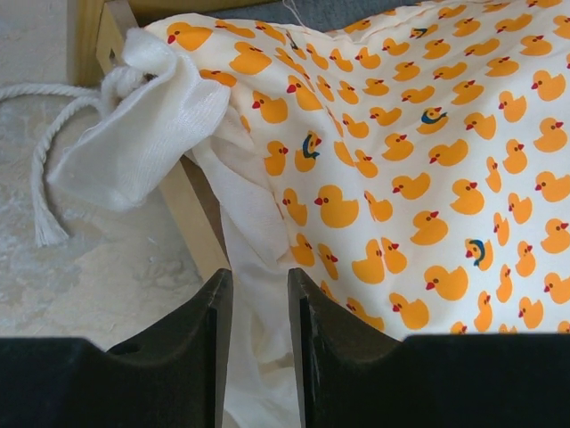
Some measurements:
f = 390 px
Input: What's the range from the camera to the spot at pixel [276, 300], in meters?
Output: 0.155
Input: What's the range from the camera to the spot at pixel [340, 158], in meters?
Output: 0.140
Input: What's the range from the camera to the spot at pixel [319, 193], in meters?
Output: 0.142
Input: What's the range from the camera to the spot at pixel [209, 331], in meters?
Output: 0.095
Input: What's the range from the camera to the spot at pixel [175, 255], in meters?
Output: 0.260
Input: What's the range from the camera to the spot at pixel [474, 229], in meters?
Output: 0.162
